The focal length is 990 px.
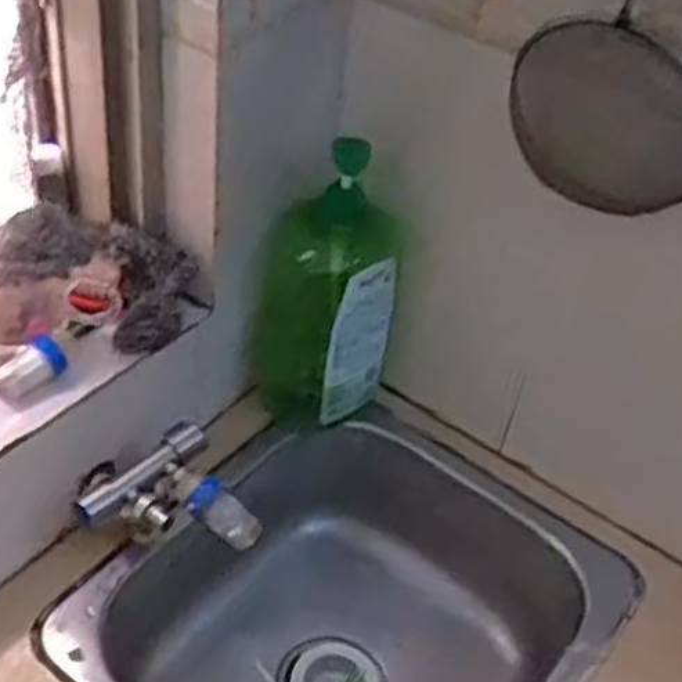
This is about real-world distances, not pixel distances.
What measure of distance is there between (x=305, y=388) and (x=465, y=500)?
191mm

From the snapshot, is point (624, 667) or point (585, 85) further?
point (624, 667)

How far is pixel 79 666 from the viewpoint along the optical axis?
77.1 cm

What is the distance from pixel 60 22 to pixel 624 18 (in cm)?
42.8

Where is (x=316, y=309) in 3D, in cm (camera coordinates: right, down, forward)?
(-2.2, -2.8, 88.5)

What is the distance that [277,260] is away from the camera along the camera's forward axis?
0.860 m

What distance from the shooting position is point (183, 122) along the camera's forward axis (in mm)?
781

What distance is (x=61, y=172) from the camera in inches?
34.51

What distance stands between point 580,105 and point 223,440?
0.457m

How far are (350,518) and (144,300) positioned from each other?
1.010 ft

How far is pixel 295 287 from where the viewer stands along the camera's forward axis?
34.36 inches

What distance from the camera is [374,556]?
0.989 m

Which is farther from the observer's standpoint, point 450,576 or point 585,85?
point 450,576

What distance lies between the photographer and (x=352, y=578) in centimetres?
97.8

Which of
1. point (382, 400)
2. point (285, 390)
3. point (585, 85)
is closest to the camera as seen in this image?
point (585, 85)

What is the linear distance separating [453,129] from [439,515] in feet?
1.215

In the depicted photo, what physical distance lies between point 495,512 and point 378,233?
0.297 meters

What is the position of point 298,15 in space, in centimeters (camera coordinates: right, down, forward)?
(-3.7, -27.3, 85.6)

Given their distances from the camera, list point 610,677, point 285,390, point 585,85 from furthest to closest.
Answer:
point 285,390 > point 610,677 > point 585,85

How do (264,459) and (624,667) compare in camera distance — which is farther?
(264,459)

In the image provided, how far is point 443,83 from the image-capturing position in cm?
80.3

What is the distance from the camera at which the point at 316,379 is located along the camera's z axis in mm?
925

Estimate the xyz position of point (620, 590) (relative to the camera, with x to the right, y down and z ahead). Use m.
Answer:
(0.243, 0.218, 0.874)
